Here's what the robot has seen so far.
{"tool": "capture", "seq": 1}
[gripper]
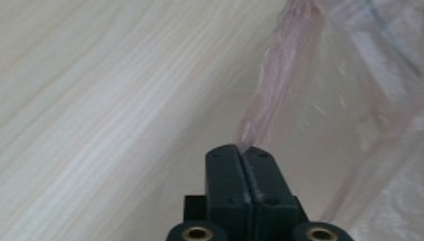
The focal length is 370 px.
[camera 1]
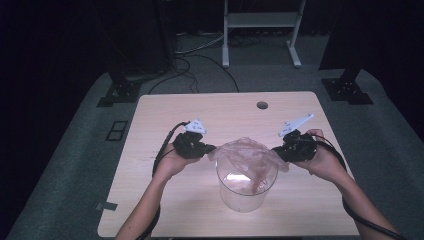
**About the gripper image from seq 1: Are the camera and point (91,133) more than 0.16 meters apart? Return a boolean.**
True

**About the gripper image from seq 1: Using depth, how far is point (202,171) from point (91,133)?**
Taking depth into account, point (202,171) and point (91,133) are 0.079 meters apart.

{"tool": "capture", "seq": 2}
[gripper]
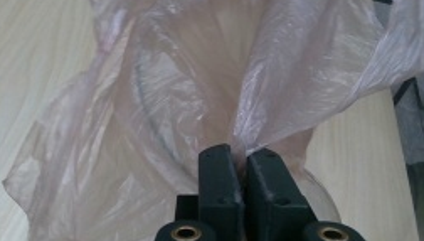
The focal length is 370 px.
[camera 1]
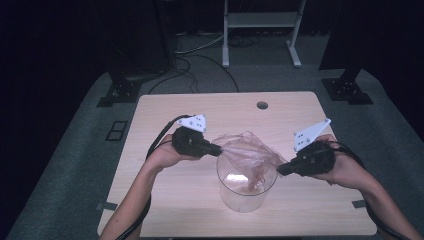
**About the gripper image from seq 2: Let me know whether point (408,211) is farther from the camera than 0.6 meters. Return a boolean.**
False

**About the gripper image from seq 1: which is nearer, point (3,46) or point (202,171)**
Point (3,46) and point (202,171) differ in depth, and the closer of them is point (202,171).

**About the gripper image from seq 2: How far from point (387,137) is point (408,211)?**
Taking depth into account, point (408,211) and point (387,137) are 0.077 meters apart.

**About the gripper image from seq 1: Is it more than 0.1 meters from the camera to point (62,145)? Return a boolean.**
True

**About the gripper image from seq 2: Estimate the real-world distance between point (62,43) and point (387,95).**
Taking depth into account, point (62,43) and point (387,95) are 0.345 meters apart.

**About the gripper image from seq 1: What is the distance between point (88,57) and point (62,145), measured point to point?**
A straight line from point (88,57) to point (62,145) would be 0.078 meters long.

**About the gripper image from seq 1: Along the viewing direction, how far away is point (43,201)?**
From where the picture was taken, point (43,201) is about 0.215 meters away.

